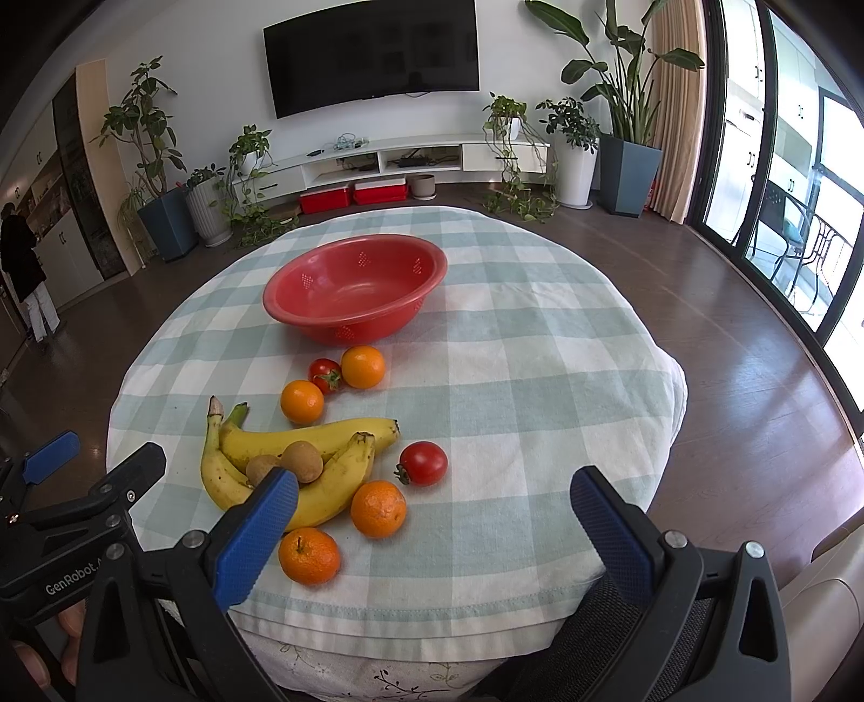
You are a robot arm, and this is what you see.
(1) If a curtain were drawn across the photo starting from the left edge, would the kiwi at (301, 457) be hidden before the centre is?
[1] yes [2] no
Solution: 1
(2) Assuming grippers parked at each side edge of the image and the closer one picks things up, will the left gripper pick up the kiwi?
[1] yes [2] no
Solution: 1
